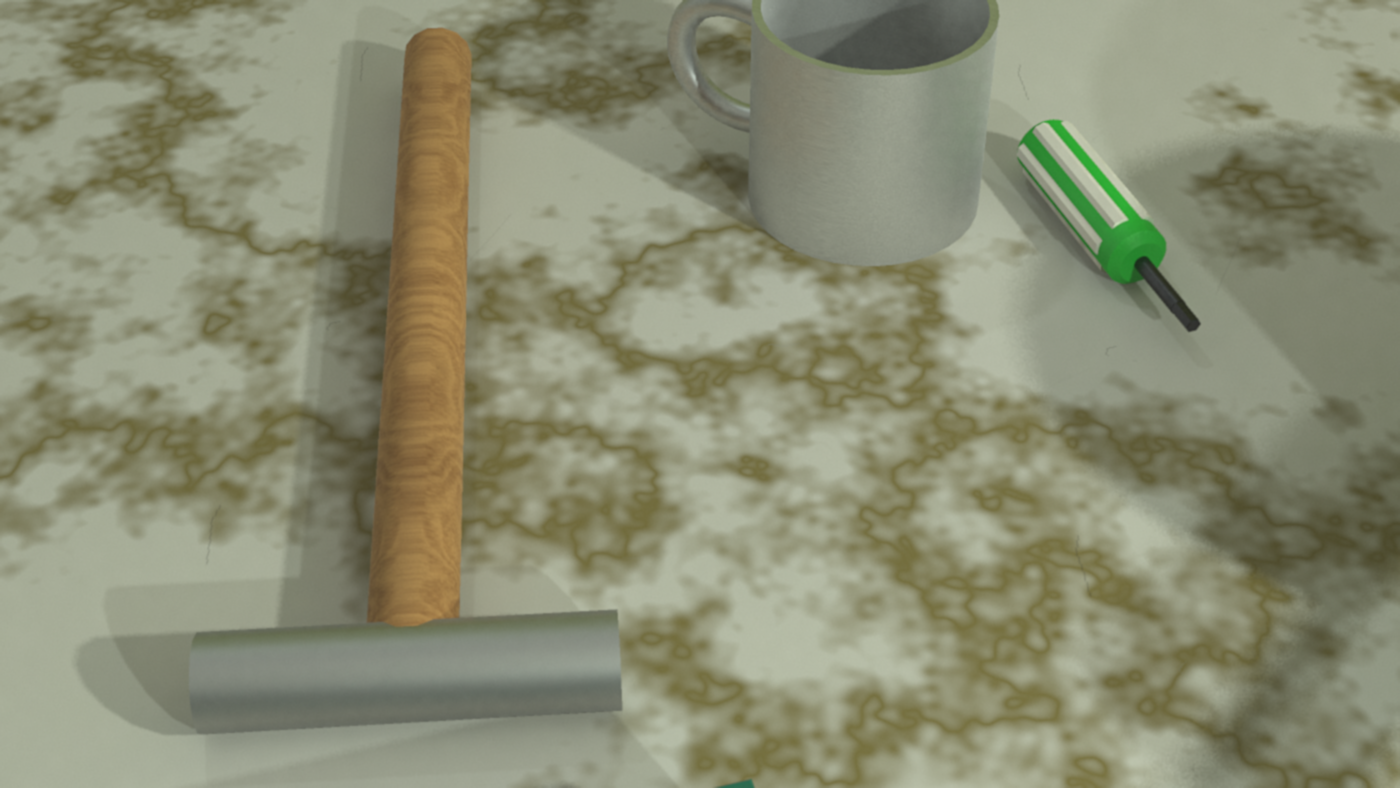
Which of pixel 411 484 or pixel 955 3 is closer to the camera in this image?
pixel 411 484

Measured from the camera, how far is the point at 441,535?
0.56 metres

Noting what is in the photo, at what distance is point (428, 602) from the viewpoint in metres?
0.54

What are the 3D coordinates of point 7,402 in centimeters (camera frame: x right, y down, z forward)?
(-21.6, 0.3, 63.3)

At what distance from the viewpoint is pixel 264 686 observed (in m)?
0.52

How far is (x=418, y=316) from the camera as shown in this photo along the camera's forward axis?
2.047 feet

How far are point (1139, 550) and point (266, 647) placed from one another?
247mm

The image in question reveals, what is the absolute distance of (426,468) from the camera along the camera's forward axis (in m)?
0.57

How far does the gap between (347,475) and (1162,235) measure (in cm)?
27.4

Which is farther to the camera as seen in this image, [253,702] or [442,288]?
[442,288]

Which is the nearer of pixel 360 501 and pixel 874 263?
pixel 360 501

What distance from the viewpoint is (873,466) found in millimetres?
611

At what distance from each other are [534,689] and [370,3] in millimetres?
380

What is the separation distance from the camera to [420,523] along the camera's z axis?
0.56 m

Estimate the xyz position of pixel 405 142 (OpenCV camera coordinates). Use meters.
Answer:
(-0.102, -0.087, 0.700)

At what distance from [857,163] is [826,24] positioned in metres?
0.07

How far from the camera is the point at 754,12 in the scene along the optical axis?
0.66 metres
